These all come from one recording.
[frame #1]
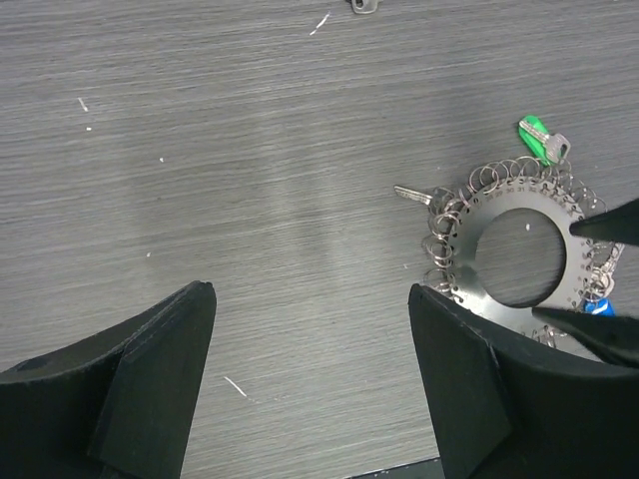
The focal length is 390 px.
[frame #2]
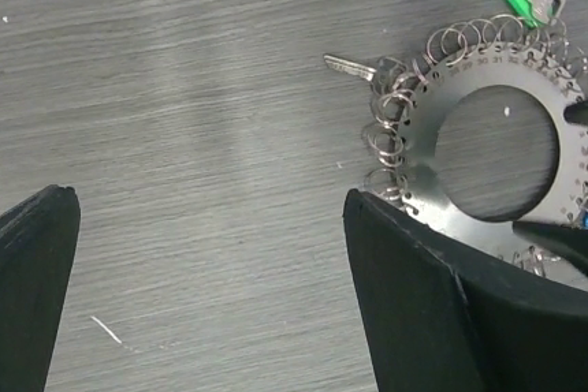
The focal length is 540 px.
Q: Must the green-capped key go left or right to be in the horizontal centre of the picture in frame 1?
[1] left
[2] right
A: [1] left
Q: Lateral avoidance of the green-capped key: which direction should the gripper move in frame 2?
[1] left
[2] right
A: [1] left
